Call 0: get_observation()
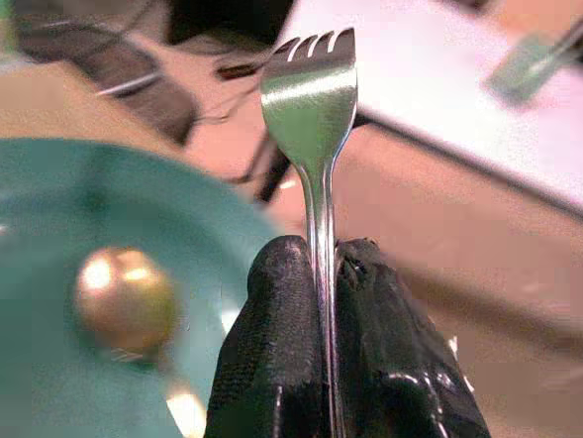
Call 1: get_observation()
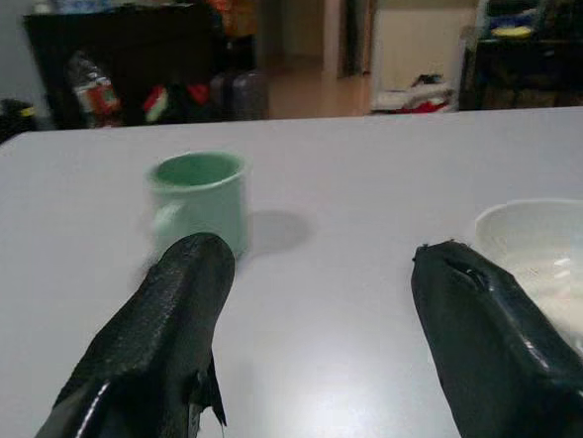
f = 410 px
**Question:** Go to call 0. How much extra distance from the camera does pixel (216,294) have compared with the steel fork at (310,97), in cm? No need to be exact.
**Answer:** 8 cm

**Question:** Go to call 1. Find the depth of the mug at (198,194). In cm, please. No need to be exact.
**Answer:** 32 cm

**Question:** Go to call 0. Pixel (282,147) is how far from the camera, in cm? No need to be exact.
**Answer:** 11 cm

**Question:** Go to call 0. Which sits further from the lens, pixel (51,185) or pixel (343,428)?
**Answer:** Pixel (51,185)

